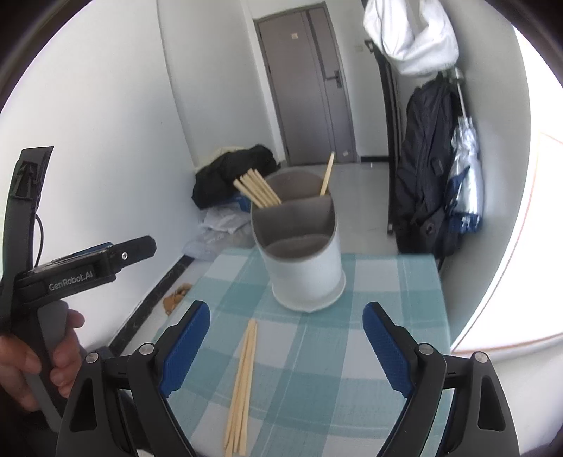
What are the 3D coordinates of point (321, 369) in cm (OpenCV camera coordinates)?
(4.0, 15.0, 22.7)

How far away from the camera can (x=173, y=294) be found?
87.7 cm

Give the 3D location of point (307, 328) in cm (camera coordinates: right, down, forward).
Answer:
(2.7, 11.6, 28.2)

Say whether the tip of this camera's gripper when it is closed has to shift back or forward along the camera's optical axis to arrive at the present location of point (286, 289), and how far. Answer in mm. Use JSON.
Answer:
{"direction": "forward", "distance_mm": 155}

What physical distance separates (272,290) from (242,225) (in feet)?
3.02

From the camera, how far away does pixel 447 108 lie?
0.906 ft

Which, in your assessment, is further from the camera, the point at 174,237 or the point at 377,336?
the point at 174,237

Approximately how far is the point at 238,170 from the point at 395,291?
1058 mm

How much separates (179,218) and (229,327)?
1.04 meters

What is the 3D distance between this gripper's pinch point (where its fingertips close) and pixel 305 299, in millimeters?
163

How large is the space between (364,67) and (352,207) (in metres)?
1.59

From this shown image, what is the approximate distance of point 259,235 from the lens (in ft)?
0.92

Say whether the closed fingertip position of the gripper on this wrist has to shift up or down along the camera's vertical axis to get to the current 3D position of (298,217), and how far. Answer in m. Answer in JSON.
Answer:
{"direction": "up", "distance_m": 0.072}

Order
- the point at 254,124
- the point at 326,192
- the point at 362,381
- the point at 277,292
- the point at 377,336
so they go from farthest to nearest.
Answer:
the point at 254,124
the point at 277,292
the point at 326,192
the point at 362,381
the point at 377,336

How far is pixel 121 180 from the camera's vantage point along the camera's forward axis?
0.77 m

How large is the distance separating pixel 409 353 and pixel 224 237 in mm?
1162

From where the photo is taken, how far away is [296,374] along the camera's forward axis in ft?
0.74

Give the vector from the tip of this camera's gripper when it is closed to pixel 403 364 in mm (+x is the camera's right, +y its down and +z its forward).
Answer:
(41, 7, -67)

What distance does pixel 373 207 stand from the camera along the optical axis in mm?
1359

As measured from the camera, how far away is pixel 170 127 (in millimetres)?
990

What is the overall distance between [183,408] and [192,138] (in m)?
1.42

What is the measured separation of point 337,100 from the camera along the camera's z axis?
6.222 ft

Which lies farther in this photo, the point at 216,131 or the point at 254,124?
the point at 254,124

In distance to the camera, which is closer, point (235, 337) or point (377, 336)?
point (377, 336)

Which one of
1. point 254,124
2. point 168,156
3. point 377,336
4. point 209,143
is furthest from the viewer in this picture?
point 254,124

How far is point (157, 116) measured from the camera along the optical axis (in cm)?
88.9

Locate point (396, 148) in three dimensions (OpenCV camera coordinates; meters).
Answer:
(0.478, -0.420, 0.804)
